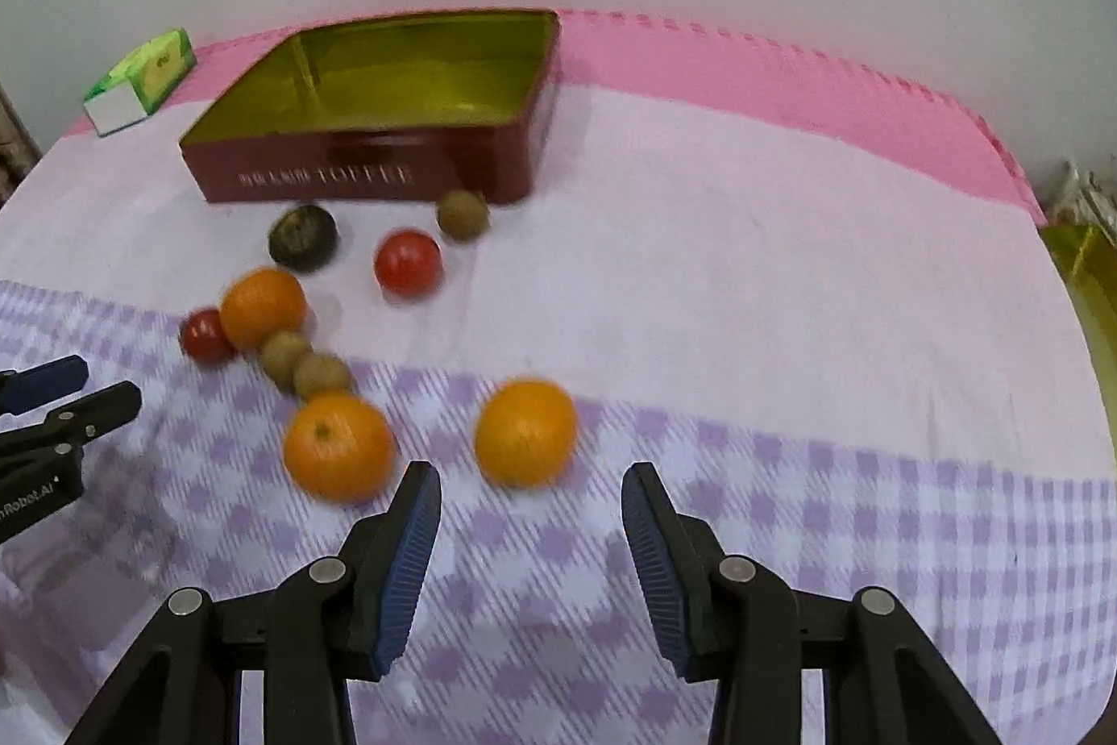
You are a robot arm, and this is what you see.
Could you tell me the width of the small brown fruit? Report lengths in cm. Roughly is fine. 3
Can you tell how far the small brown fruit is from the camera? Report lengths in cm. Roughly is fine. 23
